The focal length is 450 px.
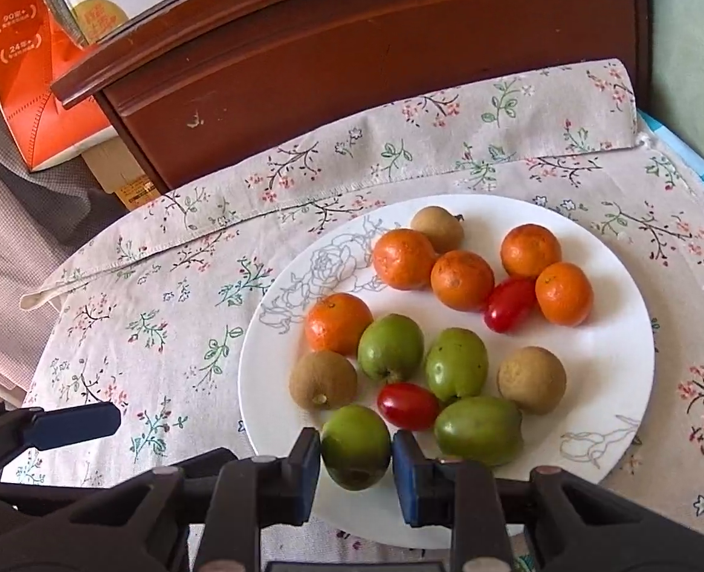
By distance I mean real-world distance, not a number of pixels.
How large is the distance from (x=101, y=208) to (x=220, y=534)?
600 mm

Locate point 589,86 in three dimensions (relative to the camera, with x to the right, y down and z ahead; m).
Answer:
(0.173, -0.152, 0.276)

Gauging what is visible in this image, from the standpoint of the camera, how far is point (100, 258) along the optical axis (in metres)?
0.373

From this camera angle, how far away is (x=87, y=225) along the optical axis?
1.763 feet

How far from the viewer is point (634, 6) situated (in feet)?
0.834

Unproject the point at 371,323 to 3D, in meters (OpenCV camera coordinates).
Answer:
(0.009, 0.017, 0.205)

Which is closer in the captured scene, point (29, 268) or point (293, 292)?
point (293, 292)

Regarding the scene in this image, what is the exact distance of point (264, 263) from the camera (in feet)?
0.997

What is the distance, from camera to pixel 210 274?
31.8cm

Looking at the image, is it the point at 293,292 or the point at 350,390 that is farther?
the point at 293,292

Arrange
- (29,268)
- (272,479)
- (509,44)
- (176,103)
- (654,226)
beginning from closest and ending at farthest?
(272,479), (654,226), (509,44), (176,103), (29,268)

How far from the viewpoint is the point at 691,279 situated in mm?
201

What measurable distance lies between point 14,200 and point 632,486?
629 millimetres

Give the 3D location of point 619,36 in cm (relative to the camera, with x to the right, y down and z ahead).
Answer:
(21.1, -20.7, 27.4)

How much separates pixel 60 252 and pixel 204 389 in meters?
0.387

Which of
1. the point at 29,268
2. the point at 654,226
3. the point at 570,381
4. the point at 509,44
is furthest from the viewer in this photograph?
the point at 29,268

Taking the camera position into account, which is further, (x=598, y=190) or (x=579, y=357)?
(x=598, y=190)

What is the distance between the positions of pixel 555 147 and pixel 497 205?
0.307ft

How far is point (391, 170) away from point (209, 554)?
0.305 metres

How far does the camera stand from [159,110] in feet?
1.068

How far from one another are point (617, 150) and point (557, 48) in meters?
0.092

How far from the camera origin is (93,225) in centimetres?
54.3

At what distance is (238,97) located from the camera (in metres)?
0.323
